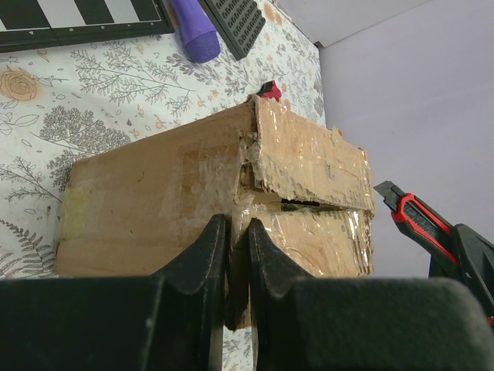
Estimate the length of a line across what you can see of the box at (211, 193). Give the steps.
Physical size ≈ 26.1 cm
Edge pixels: (71, 175), (372, 214)
Size in the image = √((372 - 71)² + (214 - 175)²) = 304 px
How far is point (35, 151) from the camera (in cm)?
26.4
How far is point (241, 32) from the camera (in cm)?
51.1
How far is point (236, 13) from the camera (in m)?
0.502
